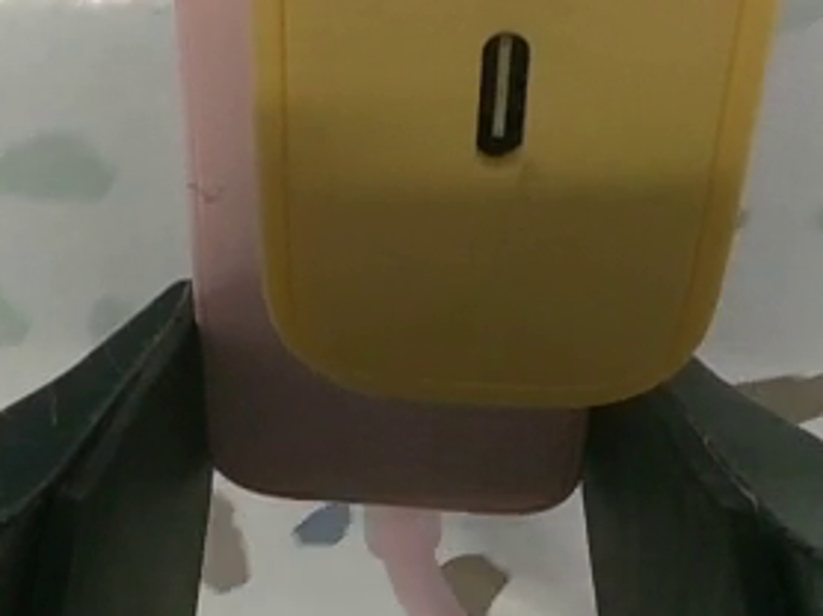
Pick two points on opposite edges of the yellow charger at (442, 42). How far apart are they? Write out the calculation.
Actual size ~ 3.8 cm
Edges: (256, 42), (768, 42)
Apparent size = 768 - 256 = 512 px
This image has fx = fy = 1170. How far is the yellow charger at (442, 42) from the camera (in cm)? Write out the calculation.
Depth = focal length * actual size / apparent size = 1170 * 3.8 / 512 = 8.7 cm
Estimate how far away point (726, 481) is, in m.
0.085
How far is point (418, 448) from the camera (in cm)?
13.1
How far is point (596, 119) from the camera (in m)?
0.089
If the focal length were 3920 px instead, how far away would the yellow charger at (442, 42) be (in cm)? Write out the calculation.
Depth = focal length * actual size / apparent size = 3920 * 3.8 / 512 = 29.1 cm
